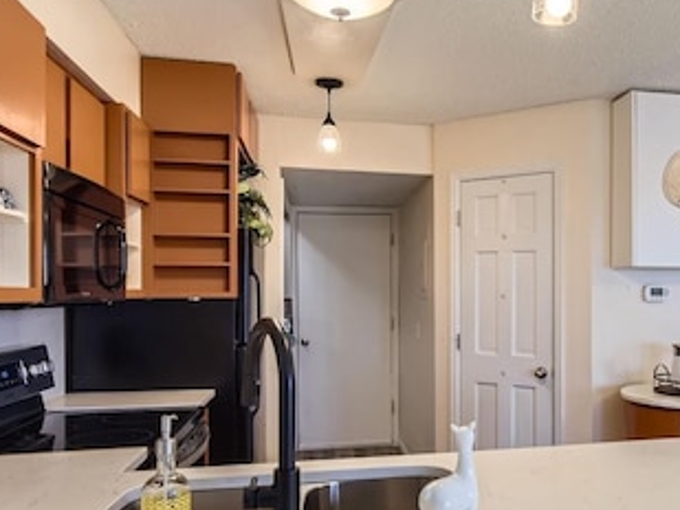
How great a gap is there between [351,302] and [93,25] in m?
3.29

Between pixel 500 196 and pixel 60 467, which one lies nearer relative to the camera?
pixel 60 467

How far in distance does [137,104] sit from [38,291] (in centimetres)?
148

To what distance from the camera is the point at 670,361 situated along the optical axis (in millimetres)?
3178

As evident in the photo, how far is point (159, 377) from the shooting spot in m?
3.11

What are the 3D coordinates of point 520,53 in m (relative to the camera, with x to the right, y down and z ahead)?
(0.80, -0.88, 2.71)

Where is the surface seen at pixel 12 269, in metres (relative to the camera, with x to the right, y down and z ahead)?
(-0.77, 0.04, 1.69)

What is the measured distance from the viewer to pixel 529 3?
2.22m

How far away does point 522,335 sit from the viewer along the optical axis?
3483 mm

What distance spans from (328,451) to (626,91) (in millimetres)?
3557

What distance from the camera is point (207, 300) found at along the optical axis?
10.4 feet

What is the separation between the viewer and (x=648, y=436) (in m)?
2.76

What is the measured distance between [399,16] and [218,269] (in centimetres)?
143

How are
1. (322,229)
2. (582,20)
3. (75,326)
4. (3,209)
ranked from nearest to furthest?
(3,209)
(582,20)
(75,326)
(322,229)

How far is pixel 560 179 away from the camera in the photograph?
3348mm

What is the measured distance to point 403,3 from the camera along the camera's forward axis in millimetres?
2298

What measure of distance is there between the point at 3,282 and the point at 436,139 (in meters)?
2.78

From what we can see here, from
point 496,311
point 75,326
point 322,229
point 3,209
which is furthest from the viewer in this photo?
point 322,229

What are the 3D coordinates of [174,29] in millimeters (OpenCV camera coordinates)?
(-620, -886, 2722)

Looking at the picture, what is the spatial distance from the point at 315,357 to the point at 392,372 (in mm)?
657

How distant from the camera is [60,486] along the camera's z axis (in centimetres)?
154

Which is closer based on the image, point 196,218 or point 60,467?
point 60,467

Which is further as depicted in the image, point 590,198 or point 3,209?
point 590,198
